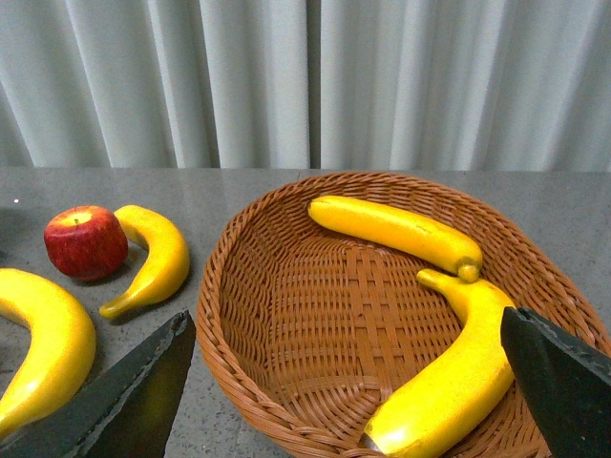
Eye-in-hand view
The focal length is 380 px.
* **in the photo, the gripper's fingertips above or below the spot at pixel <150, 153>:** Below
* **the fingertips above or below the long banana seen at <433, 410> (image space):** Above
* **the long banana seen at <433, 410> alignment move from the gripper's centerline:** Right 6.0 cm / down 11.3 cm
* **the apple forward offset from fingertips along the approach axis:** 22.1 cm
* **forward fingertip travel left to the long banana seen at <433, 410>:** 5.2 cm
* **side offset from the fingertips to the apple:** Left 21.1 cm
